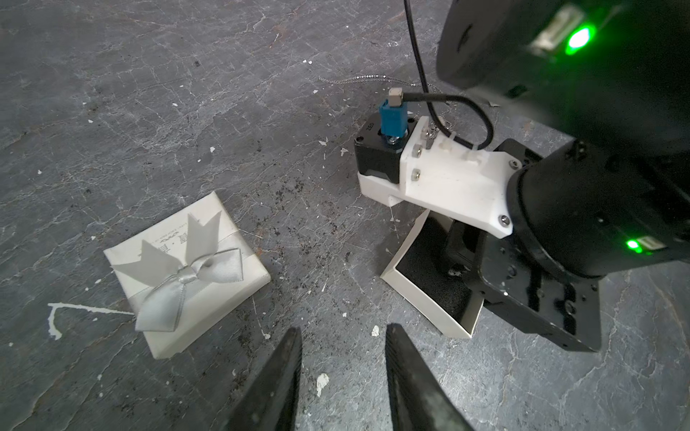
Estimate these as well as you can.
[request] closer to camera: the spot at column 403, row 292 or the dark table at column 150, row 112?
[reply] spot at column 403, row 292
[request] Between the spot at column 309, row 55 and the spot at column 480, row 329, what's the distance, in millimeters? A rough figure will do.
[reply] 356
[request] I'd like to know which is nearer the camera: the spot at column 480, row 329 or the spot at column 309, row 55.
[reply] spot at column 480, row 329
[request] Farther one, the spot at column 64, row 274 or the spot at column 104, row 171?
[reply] spot at column 104, row 171
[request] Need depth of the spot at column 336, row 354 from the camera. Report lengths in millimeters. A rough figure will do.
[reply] 182
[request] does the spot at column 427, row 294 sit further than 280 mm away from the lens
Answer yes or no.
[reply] no
